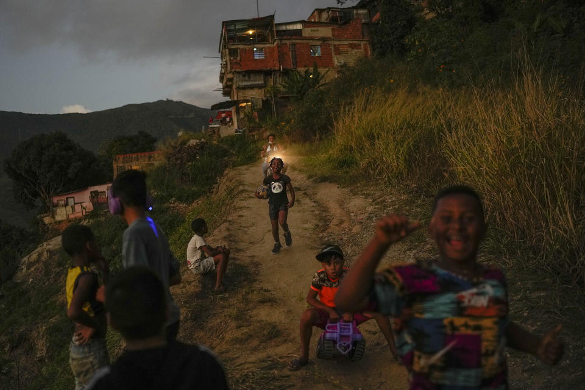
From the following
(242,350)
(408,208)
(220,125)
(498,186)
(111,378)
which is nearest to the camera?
(111,378)

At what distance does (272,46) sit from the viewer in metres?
38.4

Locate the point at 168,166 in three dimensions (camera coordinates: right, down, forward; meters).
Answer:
(-6.25, -1.43, 22.42)

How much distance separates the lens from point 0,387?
8625 millimetres

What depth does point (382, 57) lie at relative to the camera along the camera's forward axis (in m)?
31.6

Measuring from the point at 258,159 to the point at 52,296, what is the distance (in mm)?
10197

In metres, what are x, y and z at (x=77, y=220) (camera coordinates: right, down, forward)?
(-13.09, 1.57, 27.03)

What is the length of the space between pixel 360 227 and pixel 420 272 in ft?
22.1

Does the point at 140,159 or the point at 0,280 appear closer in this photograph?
the point at 0,280

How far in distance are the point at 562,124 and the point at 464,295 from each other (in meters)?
4.79

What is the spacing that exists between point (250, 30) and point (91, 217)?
23.8 metres

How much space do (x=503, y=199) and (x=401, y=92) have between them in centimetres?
702

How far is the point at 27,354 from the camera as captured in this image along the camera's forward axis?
1416cm

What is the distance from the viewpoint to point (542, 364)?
3.69 m

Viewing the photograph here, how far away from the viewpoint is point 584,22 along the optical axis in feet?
44.1

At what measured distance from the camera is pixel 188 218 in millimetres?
16062

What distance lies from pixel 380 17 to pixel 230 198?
24642 millimetres

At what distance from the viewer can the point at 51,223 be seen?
30875 mm

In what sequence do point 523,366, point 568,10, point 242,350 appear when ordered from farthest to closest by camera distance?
point 568,10
point 242,350
point 523,366

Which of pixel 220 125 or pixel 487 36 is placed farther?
pixel 220 125

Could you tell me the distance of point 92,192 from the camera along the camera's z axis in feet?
107

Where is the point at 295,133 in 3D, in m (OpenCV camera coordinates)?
(0.11, -2.46, 17.89)

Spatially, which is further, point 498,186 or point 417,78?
point 417,78
